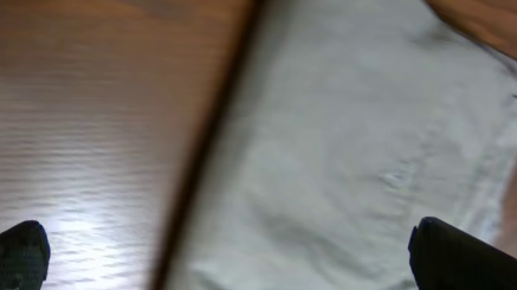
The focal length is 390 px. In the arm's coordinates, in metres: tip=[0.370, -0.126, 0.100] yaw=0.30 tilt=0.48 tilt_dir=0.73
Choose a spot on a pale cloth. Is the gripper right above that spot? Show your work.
Pale cloth: pixel (386, 115)
Spot straight below the gripper: (132, 119)
Offset right in the image: about 0.166 m
Offset up in the image: about -0.015 m
Image right, in the arm's axes = (cos(yaw), sin(yaw)) = (cos(0.30), sin(0.30)) = (0.955, 0.296)
Image up, in the arm's axes = (-sin(yaw), cos(yaw)) = (-0.296, 0.955)
Move = offset right * image right + offset up * image up = 0.166 * (0.955, 0.296) + (-0.015) * (-0.296, 0.955) = (0.163, 0.035) m
Goal = tip + move = (0.370, -0.126) + (0.163, 0.035) = (0.533, -0.091) m
Distance to move = sqrt(0.163^2 + 0.035^2) = 0.167 m
Lined up (within 0.02 m)? 0.167 >= 0.02, so no
